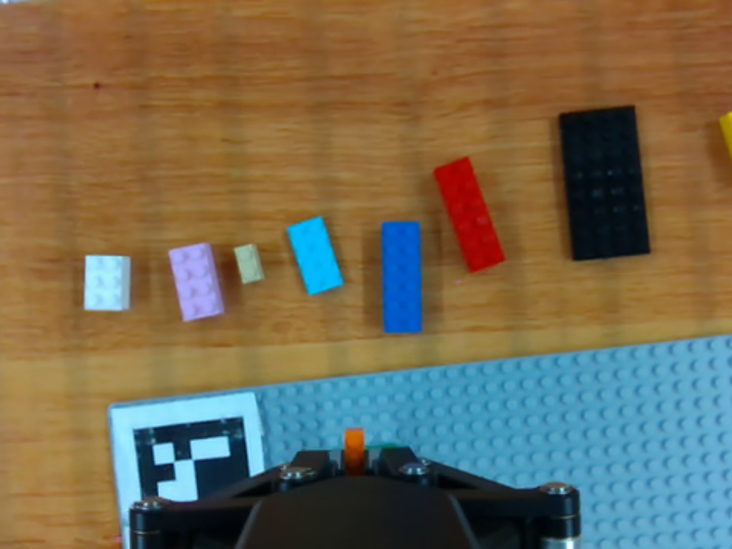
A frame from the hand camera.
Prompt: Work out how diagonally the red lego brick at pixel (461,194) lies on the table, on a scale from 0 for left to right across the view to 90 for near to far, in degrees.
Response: 71 degrees

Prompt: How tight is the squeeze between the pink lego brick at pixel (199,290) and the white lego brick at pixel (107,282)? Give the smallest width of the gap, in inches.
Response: 0.8 inches

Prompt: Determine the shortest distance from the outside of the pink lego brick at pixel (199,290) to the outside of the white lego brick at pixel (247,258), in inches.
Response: 0.4 inches

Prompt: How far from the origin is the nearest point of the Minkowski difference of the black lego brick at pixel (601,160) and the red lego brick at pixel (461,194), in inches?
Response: 1.2 inches

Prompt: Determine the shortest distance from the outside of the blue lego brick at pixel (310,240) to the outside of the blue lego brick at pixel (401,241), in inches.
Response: 0.7 inches

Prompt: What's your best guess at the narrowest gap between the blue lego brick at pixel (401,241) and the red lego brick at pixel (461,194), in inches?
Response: 0.5 inches

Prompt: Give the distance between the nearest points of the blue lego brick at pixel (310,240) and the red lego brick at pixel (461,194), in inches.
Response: 2.1 inches

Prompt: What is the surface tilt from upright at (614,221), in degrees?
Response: 88 degrees

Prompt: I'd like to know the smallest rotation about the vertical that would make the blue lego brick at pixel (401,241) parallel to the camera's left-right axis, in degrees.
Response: 90 degrees

